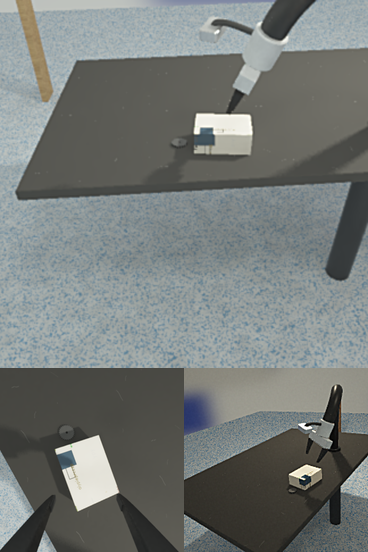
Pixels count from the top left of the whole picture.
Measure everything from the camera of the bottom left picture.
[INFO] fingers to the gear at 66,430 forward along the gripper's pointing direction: 16.9cm
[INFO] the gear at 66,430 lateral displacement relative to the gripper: Left 5.1cm
